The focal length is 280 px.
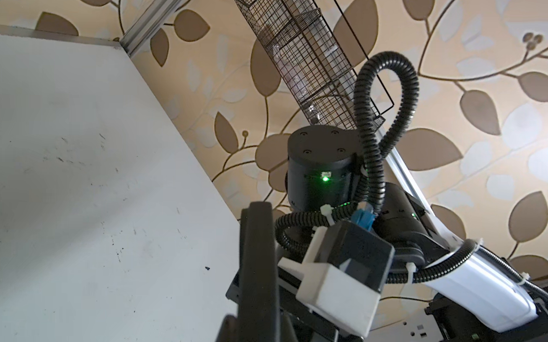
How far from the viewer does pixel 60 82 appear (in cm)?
47.8

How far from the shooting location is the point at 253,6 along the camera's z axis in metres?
0.608

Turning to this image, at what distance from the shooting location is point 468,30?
23.09 inches

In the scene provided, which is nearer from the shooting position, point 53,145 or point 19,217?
point 19,217

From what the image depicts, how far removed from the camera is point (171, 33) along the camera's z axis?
2.368 ft

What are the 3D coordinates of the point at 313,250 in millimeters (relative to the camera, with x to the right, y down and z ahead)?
(22, 42, 163)

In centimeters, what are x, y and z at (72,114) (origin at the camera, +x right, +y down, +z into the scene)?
(-35.2, -9.2, 46.6)

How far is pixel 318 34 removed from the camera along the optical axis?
61.3cm

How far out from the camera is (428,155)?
26.03 inches

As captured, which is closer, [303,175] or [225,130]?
[303,175]

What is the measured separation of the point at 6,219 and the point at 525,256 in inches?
38.18

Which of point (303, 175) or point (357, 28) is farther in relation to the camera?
point (357, 28)

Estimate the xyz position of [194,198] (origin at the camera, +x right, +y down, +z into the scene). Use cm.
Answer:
(-18.5, 6.0, 63.8)

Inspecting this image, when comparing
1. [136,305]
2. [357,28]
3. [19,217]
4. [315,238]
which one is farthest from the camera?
[357,28]

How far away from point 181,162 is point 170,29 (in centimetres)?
33.5

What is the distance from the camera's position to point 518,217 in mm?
658

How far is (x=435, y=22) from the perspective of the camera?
1.948 ft

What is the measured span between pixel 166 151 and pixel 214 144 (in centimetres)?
16.5

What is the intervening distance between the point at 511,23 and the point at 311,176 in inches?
23.89

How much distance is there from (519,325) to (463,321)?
6.8 cm

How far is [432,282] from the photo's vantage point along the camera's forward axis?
0.991ft

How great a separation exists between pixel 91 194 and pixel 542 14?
856mm

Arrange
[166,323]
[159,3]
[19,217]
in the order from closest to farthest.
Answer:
[19,217]
[166,323]
[159,3]
